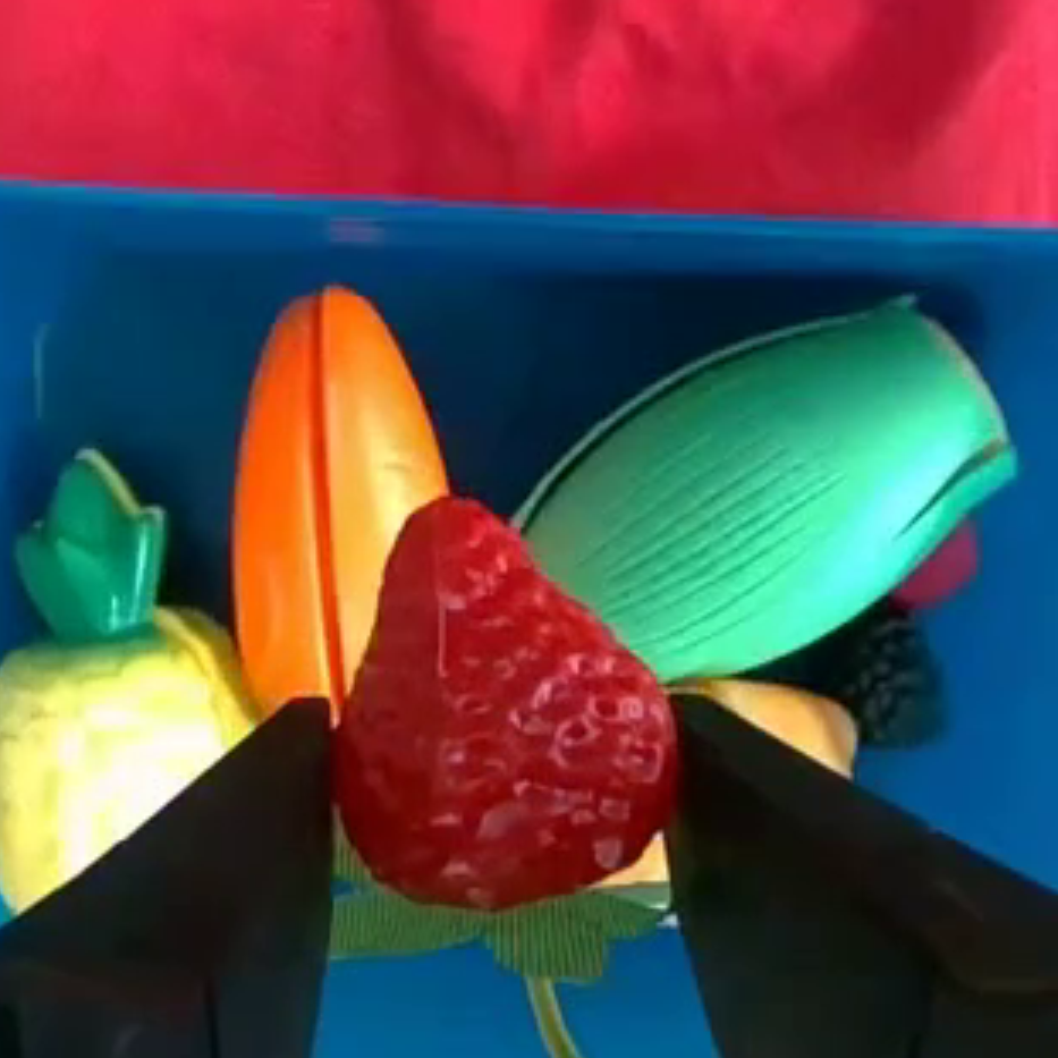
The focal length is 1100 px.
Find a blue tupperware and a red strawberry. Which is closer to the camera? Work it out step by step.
Blue tupperware: pixel (39, 318), depth: about 18.6 cm
Red strawberry: pixel (508, 743), depth: about 8.8 cm
Depths: 8.8 < 18.6
Answer: red strawberry
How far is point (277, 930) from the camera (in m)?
0.075
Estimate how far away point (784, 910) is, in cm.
7.5
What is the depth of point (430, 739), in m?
0.089
